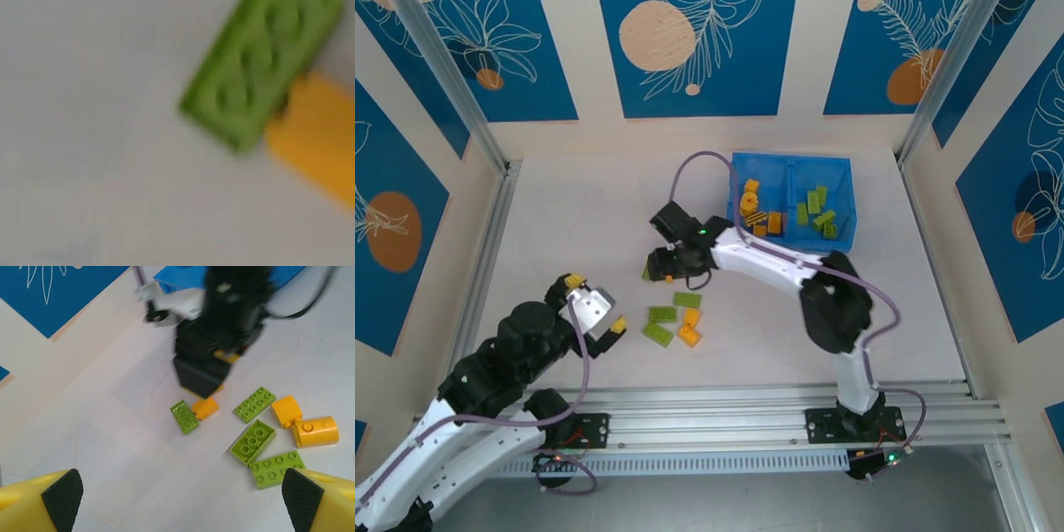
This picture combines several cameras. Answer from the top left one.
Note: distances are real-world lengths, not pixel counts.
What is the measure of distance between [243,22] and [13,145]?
4.77 inches

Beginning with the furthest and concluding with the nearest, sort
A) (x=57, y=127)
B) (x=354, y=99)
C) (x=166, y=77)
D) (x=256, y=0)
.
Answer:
(x=57, y=127) > (x=166, y=77) > (x=256, y=0) > (x=354, y=99)

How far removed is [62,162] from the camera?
0.23m

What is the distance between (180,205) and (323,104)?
7.1 cm

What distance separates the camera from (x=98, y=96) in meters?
0.22

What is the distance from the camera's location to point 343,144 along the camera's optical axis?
0.526 feet

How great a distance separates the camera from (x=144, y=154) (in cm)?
21.0

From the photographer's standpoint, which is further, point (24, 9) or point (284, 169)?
point (24, 9)

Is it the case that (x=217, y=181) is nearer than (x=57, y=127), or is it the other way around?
(x=217, y=181)

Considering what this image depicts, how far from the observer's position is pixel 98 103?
221mm

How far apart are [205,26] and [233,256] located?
8.9cm

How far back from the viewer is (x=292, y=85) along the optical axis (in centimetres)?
17.3

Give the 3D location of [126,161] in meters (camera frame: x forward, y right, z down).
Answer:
(0.214, -0.020, 0.012)

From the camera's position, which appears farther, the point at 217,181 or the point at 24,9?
the point at 24,9

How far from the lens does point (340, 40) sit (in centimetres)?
17.6

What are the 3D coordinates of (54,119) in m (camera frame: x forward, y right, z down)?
(0.231, -0.052, -0.005)

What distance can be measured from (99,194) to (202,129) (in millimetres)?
60

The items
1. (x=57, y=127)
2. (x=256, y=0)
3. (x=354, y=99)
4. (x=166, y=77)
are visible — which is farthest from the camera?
(x=57, y=127)

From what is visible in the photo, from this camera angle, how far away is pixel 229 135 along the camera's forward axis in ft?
0.60

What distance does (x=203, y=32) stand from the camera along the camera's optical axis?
20.0 centimetres

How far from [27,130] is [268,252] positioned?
121 mm

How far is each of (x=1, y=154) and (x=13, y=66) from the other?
4.0 centimetres

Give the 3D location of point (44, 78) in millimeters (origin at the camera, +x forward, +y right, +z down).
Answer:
(234, -57, -23)
